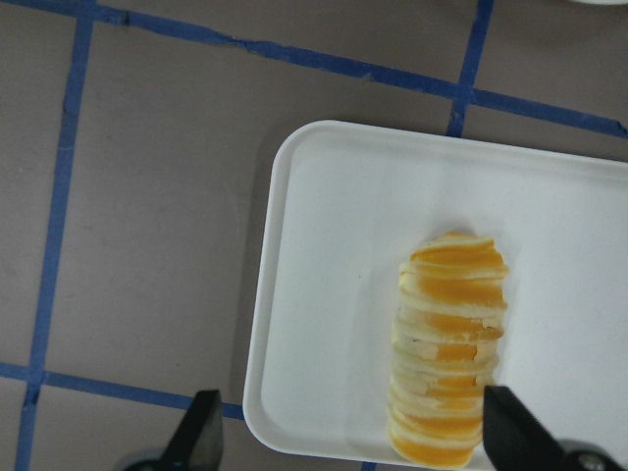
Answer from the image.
The white tray seen at <360, 193>: how far in front of the fingers, along the direction the hand points? I need it in centimetres. Return JSON.
=> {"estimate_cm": 14.1}
Shift needed to aim at the white tray seen at <360, 193>, excluding any forward motion? I need it in centimetres. Return JSON. Use signs: + is right and down.
=> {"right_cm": 1.6, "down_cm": -6.9}
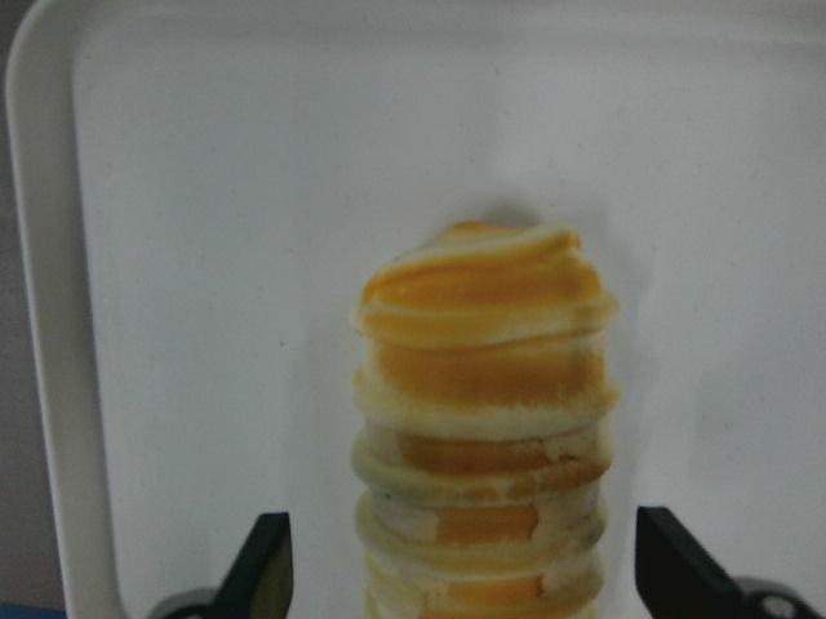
The white tray seen at <225, 160>: how far in front of the fingers, along the direction the hand points? I need it in centimetres. Return JSON.
=> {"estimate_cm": 1.2}
Shift needed to aim at the white tray seen at <225, 160>, excluding any forward motion? I need it in centimetres. Return JSON. Positive means right and down.
=> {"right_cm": -6.3, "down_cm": -9.7}
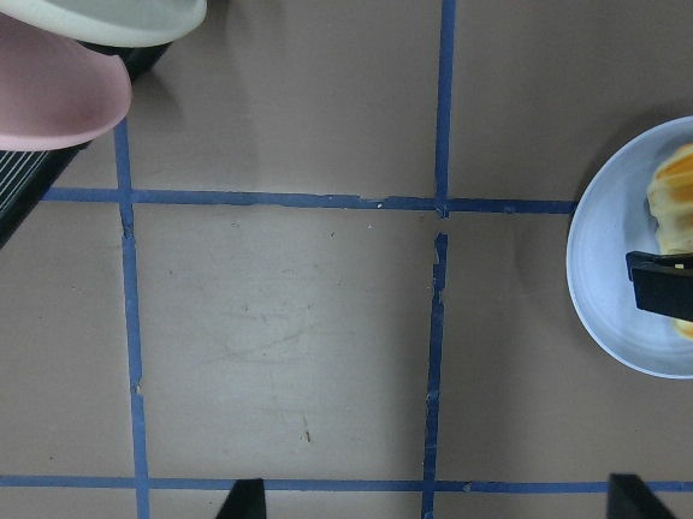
The plate seen at <111, 23>: how far in front of the fingers, along the direction the hand points? I need it in centimetres. Return JSON.
=> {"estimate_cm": 13.1}
Shift needed to aim at the plate seen at <111, 23>, excluding any forward motion? I need it in centimetres. Return JSON. Positive means right and down.
=> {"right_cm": -14.9, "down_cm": -17.5}
